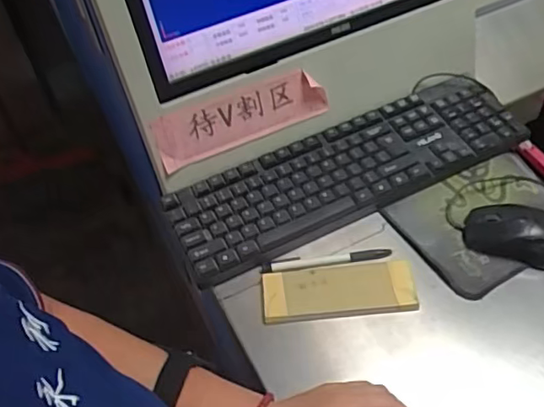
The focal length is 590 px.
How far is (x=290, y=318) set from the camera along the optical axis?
591mm

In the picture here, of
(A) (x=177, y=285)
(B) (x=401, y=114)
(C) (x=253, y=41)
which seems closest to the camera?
(C) (x=253, y=41)

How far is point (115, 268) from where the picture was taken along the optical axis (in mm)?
2045

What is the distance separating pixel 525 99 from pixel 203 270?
558 mm

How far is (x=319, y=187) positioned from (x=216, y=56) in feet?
0.60

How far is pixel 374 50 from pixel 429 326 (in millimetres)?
336

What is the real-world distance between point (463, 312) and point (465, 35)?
1.178 ft

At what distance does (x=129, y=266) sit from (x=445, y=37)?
1.54m

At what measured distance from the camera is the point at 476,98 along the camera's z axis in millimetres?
739

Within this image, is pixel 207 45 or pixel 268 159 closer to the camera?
pixel 207 45

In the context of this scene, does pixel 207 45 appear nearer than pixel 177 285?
Yes

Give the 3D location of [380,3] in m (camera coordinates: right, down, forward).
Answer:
(0.129, -0.236, 0.693)

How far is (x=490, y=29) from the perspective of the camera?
3.025 feet

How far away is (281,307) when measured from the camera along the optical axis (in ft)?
1.96

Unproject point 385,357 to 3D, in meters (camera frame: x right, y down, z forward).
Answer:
(0.110, 0.149, 0.570)

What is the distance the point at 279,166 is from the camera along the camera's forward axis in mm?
692

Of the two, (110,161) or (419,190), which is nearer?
(419,190)

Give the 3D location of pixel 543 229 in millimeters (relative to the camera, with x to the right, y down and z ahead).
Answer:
(281, 27, 607)

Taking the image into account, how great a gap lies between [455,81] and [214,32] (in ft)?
1.06

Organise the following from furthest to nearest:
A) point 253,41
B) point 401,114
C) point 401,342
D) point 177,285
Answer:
point 177,285 > point 401,114 > point 253,41 > point 401,342

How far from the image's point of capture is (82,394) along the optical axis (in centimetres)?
29.5

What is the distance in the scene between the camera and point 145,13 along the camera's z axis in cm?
58.3

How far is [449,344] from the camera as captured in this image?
571 mm
